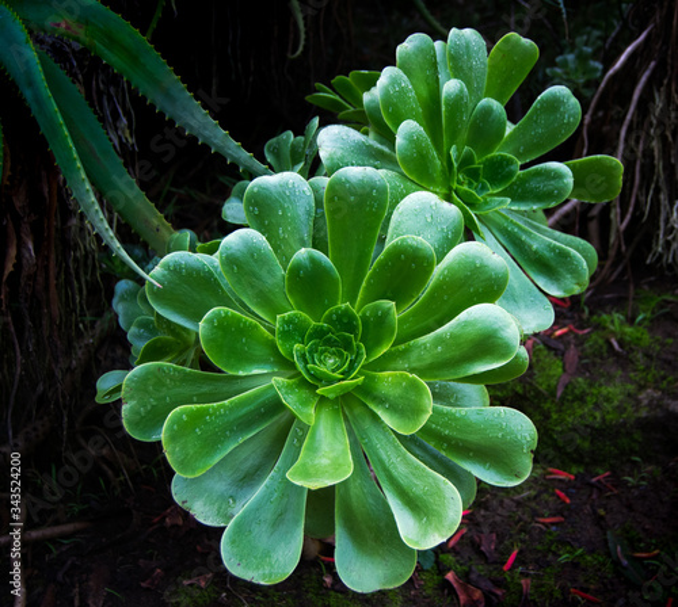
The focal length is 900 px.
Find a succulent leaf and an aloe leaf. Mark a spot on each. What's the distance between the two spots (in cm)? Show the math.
Succulent leaf: at (368, 534), depth ≈ 49.1 cm
Aloe leaf: at (103, 161), depth ≈ 57.9 cm
Difference across the image ≈ 27.5 cm
Depth difference = 57.9 - 49.1 = 8.8 cm
Total distance = √(difference across the image² + depth difference²) = √(27.5² + 8.8²) = 28.9 cm
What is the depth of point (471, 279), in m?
0.497
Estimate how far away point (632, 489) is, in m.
0.764
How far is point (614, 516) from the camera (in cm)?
74.3
